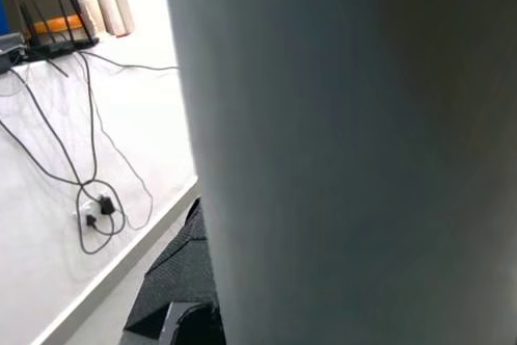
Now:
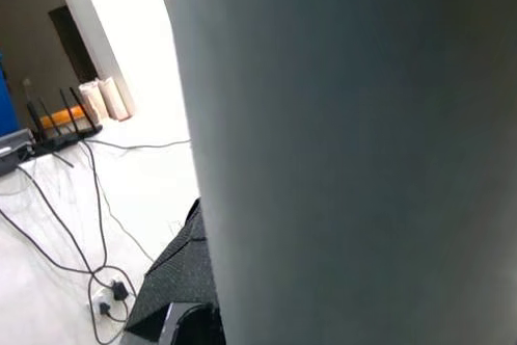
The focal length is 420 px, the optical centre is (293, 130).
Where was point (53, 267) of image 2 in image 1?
[43, 174]
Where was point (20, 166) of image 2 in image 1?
[12, 69]
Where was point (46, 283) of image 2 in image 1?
[35, 189]
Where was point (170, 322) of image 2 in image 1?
on the gripper
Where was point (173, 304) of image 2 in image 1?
on the gripper
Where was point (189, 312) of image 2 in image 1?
on the gripper
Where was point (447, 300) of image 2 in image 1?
out of view
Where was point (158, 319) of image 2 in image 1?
on the gripper
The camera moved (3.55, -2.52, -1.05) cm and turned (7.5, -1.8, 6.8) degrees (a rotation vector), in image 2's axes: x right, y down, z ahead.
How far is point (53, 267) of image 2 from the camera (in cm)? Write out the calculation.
Match in image 1: (43, 174)
Lens distortion: small
With the camera's turn undone = (43, 174) rotated by (-7.5, 1.8, -6.8) degrees = (64, 258)
Disparity in x = 64 - 53 = 11 px
Pixels from centre = 64 - 293 = -229 px
Depth = (focal length * move right - pixels from centre * move ahead) / disparity = (420 * 3.55 - (-229) * (-1.05)) / 11 = (1491 - 240.45) / 11 = 1250.55 / 11 = 113.7 cm
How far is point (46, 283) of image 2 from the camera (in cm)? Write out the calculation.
Match in image 1: (35, 189)
Lens distortion: small
With the camera's turn undone = (35, 189) rotated by (-7.5, 1.8, -6.8) degrees = (57, 275)
Disparity in x = 57 - 46 = 11 px
Pixels from centre = 57 - 293 = -236 px
Depth = (focal length * move right - pixels from centre * move ahead) / disparity = (420 * 3.55 - (-236) * (-1.05)) / 11 = (1491 - 247.8) / 11 = 1243.2 / 11 = 113.0 cm
